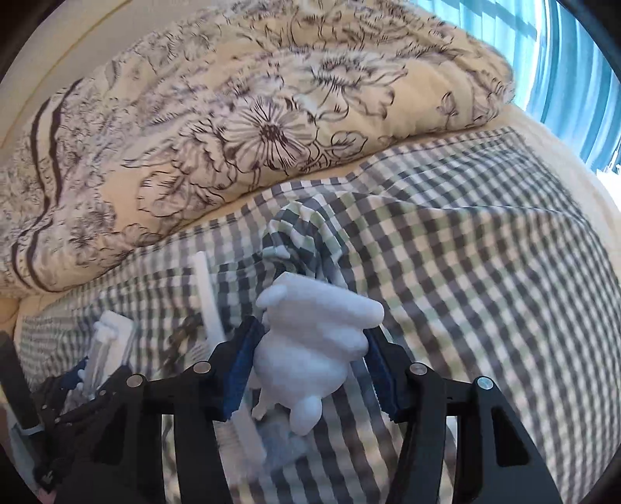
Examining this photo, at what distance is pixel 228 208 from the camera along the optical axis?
0.227 meters

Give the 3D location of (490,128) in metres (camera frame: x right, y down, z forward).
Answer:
(0.236, -0.174, 0.213)

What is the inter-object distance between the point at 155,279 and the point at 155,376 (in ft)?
0.303

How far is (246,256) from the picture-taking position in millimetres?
201

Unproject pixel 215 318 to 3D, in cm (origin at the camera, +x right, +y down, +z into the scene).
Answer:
(-7.1, 4.3, 16.5)

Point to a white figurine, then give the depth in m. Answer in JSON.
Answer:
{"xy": [314, 349], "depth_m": 0.103}

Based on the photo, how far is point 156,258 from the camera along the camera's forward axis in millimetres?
210

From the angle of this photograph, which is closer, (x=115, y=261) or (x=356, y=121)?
(x=356, y=121)

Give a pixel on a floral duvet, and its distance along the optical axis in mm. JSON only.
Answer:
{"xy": [233, 136], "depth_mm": 191}

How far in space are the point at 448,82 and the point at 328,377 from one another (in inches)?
11.55

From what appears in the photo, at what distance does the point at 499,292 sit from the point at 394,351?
0.391ft

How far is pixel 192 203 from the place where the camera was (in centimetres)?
21.6

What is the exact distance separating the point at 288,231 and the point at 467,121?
256mm

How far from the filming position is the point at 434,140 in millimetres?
216

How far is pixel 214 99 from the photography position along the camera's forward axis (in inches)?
8.34

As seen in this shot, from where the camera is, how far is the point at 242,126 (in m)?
0.190

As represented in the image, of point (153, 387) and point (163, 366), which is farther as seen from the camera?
point (163, 366)

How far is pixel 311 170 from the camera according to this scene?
0.223m
